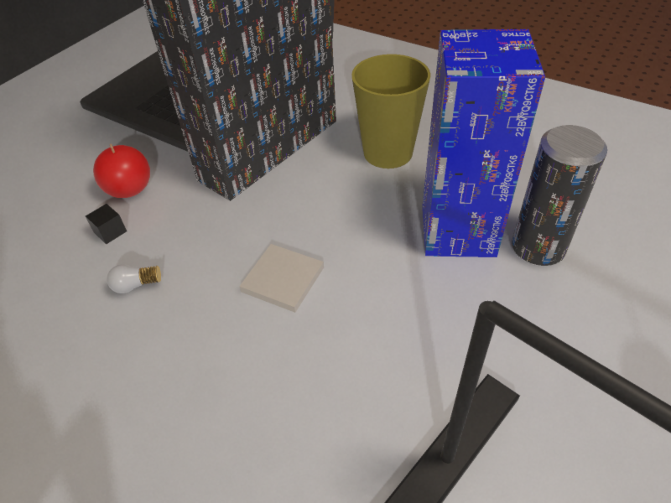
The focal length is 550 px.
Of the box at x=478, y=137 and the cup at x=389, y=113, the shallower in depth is the box.
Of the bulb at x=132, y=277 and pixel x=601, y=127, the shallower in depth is the bulb at x=132, y=277.
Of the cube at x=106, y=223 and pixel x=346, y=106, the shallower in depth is the cube at x=106, y=223.
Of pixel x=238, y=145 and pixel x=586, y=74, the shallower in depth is pixel x=238, y=145.
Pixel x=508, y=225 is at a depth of 0.581 m.
